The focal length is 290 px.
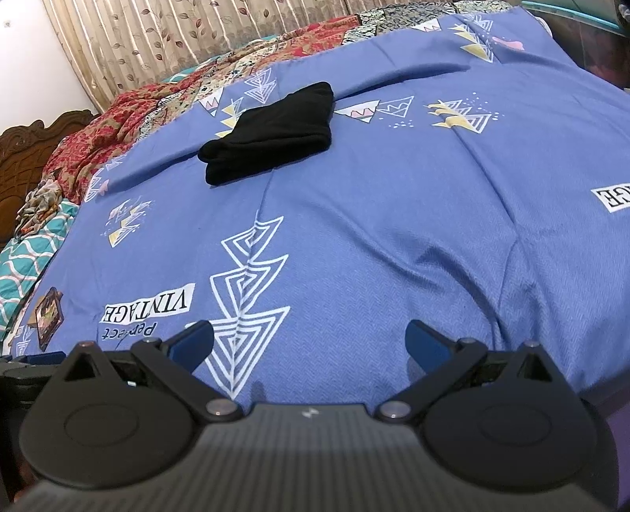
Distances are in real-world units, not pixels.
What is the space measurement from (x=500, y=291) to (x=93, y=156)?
1.152 meters

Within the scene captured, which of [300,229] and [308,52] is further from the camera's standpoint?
[308,52]

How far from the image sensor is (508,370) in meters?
0.065

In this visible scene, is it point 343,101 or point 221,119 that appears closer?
point 343,101

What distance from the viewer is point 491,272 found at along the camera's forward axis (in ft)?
0.596

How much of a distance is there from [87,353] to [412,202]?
270mm

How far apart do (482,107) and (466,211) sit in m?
0.240

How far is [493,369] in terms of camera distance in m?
0.075

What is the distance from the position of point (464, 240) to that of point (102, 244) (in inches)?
25.42

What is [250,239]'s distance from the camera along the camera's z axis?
0.326 meters

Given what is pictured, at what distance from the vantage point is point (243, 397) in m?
0.194

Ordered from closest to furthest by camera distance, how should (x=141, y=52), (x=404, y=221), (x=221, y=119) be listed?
(x=404, y=221) < (x=221, y=119) < (x=141, y=52)

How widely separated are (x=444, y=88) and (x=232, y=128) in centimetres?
44.2

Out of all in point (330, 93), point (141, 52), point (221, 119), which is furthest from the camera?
point (141, 52)

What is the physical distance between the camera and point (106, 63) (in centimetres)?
101.3

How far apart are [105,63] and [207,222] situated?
1.503 metres

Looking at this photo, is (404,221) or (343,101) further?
(343,101)

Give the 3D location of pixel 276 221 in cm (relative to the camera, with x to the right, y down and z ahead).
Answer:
(-3.8, -4.0, 32.8)

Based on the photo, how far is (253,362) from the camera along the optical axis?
0.213 meters

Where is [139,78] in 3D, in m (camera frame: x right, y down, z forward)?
(-0.885, -0.928, 1.117)

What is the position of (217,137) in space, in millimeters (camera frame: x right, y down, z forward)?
(-209, -269, 594)

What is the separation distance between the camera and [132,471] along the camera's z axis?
34 mm

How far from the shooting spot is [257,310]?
0.816 feet
